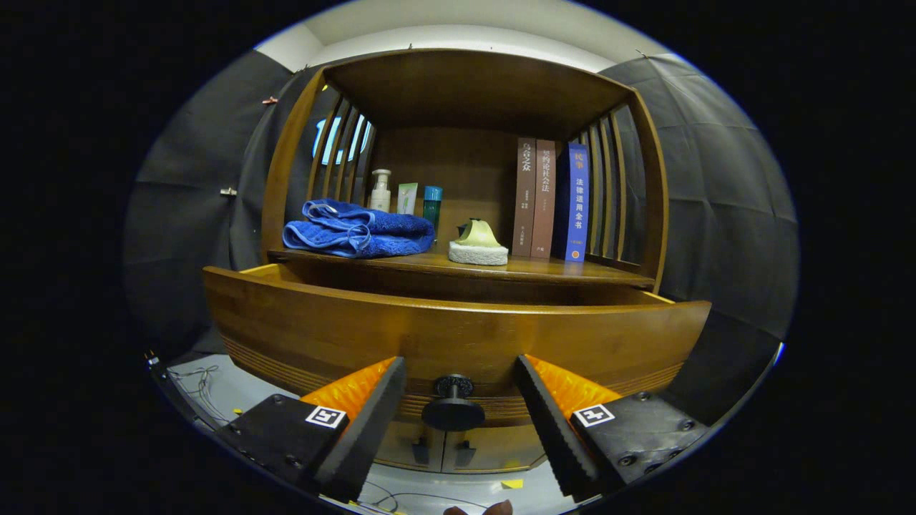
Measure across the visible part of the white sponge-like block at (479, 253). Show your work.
True size ≈ 7.2 cm
Edges: (448, 250), (506, 257)
Size in the image = sqrt((506 - 448)^2 + (257 - 250)^2) = 58 px
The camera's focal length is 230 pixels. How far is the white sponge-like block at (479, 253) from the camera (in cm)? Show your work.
Distance = focal length * true size / size in the image = 230 * 7.2 / 58 = 28.6 cm
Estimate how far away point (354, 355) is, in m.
0.136
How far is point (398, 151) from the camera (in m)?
0.535
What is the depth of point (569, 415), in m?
0.071
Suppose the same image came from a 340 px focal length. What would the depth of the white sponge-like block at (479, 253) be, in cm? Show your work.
Distance = focal length * true size / size in the image = 340 * 7.2 / 58 = 42.2 cm
